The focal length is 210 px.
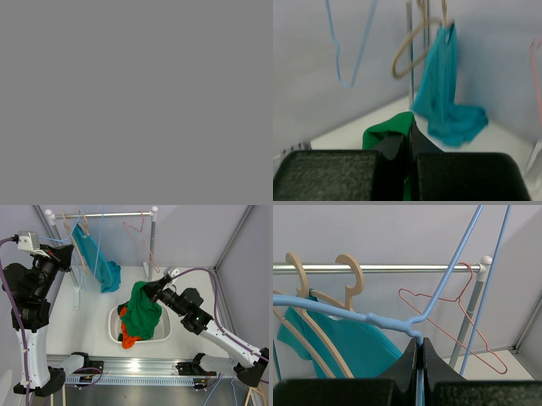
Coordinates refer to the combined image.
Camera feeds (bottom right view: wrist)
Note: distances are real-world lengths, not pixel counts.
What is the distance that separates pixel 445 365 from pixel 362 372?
0.406 meters

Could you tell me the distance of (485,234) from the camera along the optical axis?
0.679m

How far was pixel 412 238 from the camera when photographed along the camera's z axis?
0.622 meters

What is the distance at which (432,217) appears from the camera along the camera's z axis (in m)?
0.604

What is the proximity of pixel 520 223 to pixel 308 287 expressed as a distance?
699 mm

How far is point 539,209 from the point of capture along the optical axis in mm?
686

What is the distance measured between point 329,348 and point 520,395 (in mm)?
362

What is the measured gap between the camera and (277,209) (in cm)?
50.2

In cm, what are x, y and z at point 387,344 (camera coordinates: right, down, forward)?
(-3.7, 7.3, 39.1)

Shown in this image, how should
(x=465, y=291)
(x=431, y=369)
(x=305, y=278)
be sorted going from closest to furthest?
(x=431, y=369)
(x=305, y=278)
(x=465, y=291)

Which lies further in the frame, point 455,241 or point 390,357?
point 455,241

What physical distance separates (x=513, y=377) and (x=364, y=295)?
2.454 feet

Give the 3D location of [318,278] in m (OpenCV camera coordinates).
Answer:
(-0.250, -0.076, 0.612)

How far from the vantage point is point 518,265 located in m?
0.796

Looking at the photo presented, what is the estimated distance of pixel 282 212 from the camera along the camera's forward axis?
50.7 cm

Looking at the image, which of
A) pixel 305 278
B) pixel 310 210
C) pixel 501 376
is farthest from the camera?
pixel 501 376

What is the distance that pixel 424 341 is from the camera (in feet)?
0.447

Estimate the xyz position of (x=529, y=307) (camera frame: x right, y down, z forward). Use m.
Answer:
(0.594, 0.007, 0.963)

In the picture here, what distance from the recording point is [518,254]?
2.507 feet

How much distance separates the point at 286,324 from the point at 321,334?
253 millimetres

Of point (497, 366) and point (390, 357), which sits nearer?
point (390, 357)

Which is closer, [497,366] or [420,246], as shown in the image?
[420,246]

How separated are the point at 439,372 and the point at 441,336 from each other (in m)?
0.826
